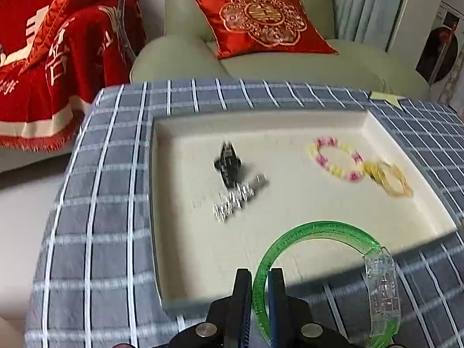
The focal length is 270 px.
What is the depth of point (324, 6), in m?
1.029
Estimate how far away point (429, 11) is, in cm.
90.9
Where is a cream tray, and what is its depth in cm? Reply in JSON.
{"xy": [169, 258], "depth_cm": 20.9}
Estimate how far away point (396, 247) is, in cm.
24.9
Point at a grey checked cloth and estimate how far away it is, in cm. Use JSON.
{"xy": [103, 214], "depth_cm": 22.8}
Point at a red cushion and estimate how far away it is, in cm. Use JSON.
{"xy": [262, 21], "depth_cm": 77.5}
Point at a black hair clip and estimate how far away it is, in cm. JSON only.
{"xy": [229, 165], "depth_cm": 25.7}
